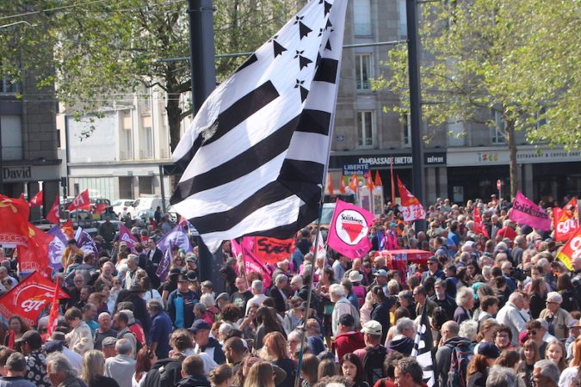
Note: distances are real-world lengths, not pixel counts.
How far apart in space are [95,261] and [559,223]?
9.19m

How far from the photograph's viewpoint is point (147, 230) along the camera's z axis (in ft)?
96.2

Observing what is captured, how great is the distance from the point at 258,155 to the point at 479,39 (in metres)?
34.0

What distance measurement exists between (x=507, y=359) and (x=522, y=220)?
47.5 feet

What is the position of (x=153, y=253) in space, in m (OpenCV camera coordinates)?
(-2.72, 1.19, 19.76)

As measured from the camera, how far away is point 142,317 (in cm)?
1276

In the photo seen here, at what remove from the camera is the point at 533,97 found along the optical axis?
26187 millimetres

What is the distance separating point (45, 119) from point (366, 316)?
3613 centimetres

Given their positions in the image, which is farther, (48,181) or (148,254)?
(48,181)

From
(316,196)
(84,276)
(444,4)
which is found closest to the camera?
(316,196)

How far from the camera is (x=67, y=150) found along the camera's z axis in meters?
60.8

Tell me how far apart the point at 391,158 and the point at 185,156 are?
43169mm

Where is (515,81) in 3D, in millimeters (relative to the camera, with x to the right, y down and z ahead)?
(6188, -3093, 26948)

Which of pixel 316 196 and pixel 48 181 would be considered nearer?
pixel 316 196

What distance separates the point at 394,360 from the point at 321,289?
635 cm

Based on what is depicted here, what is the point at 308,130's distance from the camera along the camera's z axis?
22.7 ft

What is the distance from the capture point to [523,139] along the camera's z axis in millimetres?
52815

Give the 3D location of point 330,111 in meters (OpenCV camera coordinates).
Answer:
(0.28, -0.57, 6.85)

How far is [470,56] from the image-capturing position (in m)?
39.7

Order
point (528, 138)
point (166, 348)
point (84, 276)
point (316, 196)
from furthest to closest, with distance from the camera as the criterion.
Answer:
point (528, 138)
point (84, 276)
point (166, 348)
point (316, 196)

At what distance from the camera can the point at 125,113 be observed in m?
65.0

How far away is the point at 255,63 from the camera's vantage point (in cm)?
745
